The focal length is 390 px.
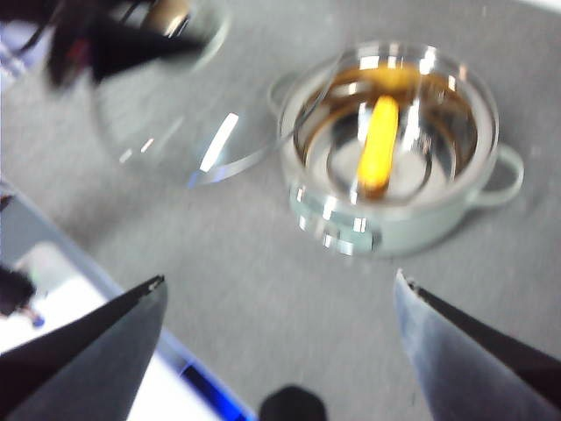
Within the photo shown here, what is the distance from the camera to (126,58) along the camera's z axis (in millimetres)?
335

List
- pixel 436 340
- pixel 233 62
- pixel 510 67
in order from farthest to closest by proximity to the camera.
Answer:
1. pixel 233 62
2. pixel 510 67
3. pixel 436 340

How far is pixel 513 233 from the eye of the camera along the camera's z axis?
19.57 inches

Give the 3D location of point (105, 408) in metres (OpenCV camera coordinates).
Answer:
(-0.043, 0.047, 0.093)

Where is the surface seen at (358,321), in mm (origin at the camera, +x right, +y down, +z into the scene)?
(85, 136, 480)

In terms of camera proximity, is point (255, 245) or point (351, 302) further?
point (255, 245)

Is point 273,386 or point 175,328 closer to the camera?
point 273,386

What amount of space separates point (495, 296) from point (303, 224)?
0.250 meters

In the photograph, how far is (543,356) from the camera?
0.281 feet

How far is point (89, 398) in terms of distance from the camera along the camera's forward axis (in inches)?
3.41

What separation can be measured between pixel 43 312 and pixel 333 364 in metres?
0.397

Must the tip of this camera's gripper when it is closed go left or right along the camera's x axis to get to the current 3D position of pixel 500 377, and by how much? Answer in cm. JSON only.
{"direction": "right", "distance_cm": 4.3}

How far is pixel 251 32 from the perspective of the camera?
729 mm

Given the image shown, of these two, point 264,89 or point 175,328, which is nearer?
point 175,328

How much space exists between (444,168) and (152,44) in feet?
1.212

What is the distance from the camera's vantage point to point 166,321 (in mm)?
515

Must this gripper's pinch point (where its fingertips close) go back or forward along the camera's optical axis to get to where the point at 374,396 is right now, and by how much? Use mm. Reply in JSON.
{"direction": "forward", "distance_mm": 320}

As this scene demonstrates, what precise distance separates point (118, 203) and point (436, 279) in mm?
466

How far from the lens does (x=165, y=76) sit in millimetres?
711

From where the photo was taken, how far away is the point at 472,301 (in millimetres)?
470

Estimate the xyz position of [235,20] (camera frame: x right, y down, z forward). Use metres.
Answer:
(-0.099, -0.357, 0.751)

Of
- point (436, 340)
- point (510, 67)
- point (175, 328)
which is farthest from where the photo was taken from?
point (510, 67)

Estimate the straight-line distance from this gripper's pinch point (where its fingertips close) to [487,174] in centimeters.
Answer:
34.9

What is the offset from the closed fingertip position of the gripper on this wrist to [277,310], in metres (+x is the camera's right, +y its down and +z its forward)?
(-0.014, 0.099, 0.377)

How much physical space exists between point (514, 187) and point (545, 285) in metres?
0.149

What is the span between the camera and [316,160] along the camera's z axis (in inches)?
21.38

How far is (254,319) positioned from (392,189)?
247 millimetres
